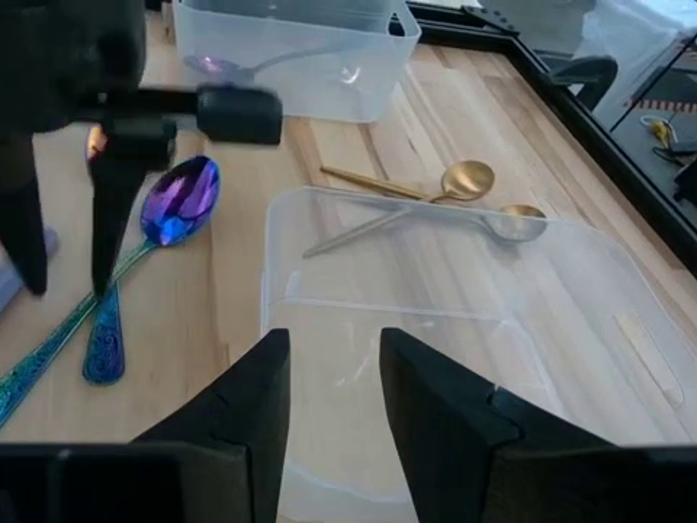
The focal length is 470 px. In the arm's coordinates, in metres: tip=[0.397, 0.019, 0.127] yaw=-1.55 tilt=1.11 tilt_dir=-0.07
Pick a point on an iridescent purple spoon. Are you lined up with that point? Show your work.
Iridescent purple spoon: at (179, 204)
Going straight down, the gripper lands at: (262, 510)
Gap right in the picture ≈ -0.064 m
Gap up in the picture ≈ 0.161 m
Picture right, in the arm's axes = (cos(yaw), sin(yaw)) = (cos(-1.55), sin(-1.55)) = (0.021, -1.000)
Picture up, in the arm's axes = (-sin(yaw), cos(yaw)) = (1.000, 0.021)
Move = gap right · picture right + gap up · picture up = -0.064 · (0.021, -1.000) + 0.161 · (1.000, 0.021) = (0.160, 0.067) m
Target = tip + move = (0.397, 0.019) + (0.160, 0.067) = (0.557, 0.086) m
Length of the move = √(0.160² + 0.067²) = 0.173 m
Lined up (within 0.02 m)? 0.173 ≥ 0.02, so no
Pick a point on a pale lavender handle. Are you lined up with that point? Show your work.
Pale lavender handle: at (5, 284)
Going straight down, the gripper lands at: (262, 510)
Gap right in the picture ≈ -0.144 m
Gap up in the picture ≈ 0.098 m
Picture right, in the arm's axes = (cos(yaw), sin(yaw)) = (cos(-1.55), sin(-1.55)) = (0.021, -1.000)
Picture up, in the arm's axes = (-sin(yaw), cos(yaw)) = (1.000, 0.021)
Move = gap right · picture right + gap up · picture up = -0.144 · (0.021, -1.000) + 0.098 · (1.000, 0.021) = (0.095, 0.146) m
Target = tip + move = (0.397, 0.019) + (0.095, 0.146) = (0.492, 0.165) m
Length of the move = √(0.095² + 0.146²) = 0.174 m
Lined up (within 0.02 m)? 0.174 ≥ 0.02, so no
